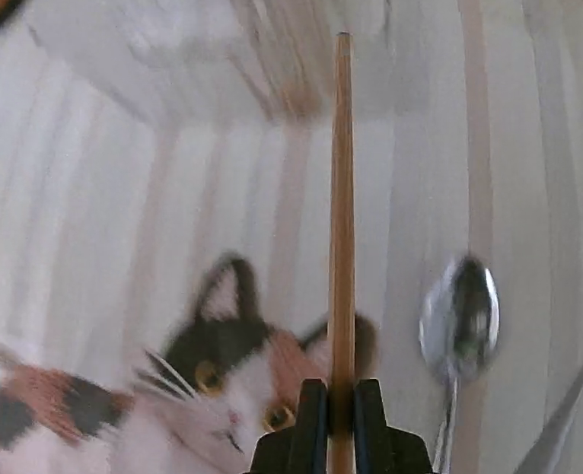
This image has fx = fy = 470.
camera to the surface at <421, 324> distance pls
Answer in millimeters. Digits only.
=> 208
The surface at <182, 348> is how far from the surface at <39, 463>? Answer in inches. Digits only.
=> 5.3
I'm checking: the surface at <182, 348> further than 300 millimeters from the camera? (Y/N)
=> N
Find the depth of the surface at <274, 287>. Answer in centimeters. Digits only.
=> 23.1
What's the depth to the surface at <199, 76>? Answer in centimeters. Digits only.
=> 27.7
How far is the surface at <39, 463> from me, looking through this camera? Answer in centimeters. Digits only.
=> 24.4
